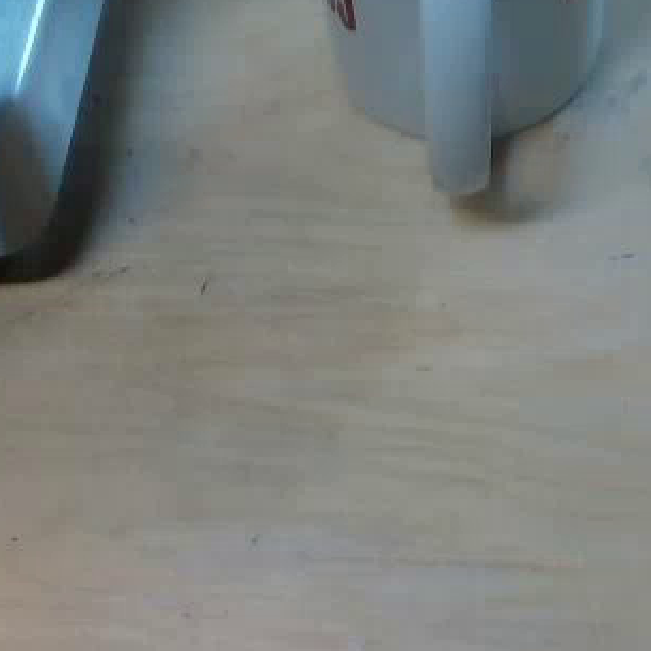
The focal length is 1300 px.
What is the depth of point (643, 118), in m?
0.373
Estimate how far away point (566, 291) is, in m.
0.345
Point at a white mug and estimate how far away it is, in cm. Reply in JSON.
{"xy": [464, 3], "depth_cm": 29.9}
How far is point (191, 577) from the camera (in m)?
0.312
